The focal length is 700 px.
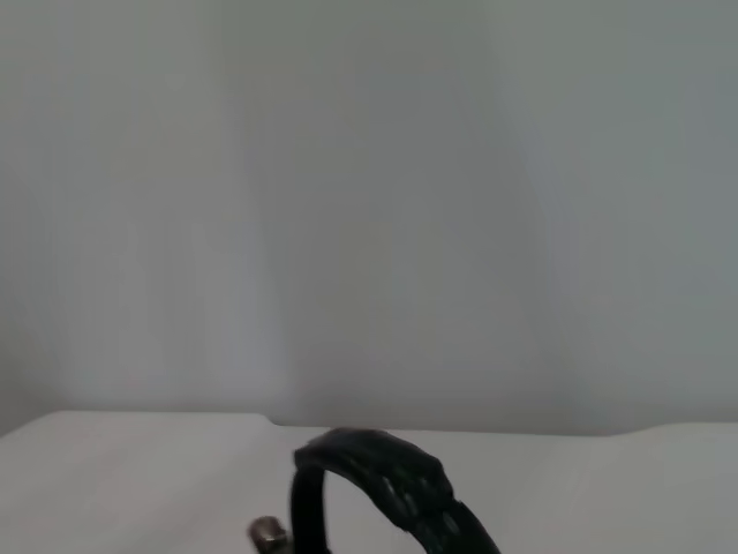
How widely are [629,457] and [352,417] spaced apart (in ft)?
0.901

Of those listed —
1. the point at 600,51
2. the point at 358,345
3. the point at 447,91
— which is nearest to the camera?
the point at 600,51

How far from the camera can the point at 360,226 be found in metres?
0.587

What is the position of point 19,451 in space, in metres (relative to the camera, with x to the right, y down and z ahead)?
(-0.399, 0.193, 0.786)

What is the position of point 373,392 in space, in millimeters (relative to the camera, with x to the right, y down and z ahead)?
(-4, 105, 638)

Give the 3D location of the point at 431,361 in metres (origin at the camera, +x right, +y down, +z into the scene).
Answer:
(0.047, 0.071, 0.595)

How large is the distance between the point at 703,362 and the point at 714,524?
0.460 ft

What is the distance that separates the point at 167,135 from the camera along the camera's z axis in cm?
66.2

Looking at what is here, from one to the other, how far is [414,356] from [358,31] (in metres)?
0.268

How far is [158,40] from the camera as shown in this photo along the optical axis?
0.628m

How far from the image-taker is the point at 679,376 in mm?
495

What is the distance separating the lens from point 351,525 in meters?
0.466

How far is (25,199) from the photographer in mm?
797

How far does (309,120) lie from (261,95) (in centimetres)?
5.1

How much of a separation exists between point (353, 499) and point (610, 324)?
223 millimetres

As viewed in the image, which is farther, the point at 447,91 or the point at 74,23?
the point at 74,23

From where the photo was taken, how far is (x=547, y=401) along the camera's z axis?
552 mm

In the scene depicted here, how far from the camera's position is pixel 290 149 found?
597 mm

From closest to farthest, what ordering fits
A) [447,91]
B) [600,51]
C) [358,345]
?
1. [600,51]
2. [447,91]
3. [358,345]

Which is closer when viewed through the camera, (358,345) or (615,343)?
(615,343)

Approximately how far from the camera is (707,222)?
0.455 m

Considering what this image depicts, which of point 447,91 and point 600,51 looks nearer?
point 600,51

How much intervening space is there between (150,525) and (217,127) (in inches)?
13.27
